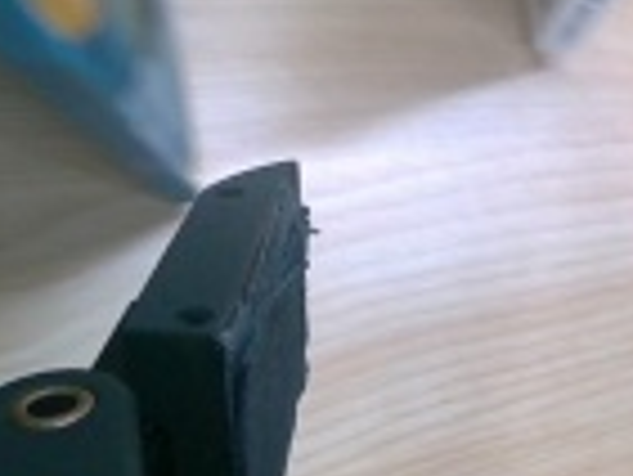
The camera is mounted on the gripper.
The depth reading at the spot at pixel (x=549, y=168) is 30.8 cm.
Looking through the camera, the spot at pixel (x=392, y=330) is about 27.5 cm away.
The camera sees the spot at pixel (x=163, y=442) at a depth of 7.7 cm.
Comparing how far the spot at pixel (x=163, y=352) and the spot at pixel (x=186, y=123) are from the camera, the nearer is the spot at pixel (x=163, y=352).
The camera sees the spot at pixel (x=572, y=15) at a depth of 28.6 cm.
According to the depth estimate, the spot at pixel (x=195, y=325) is 7.6 cm from the camera.
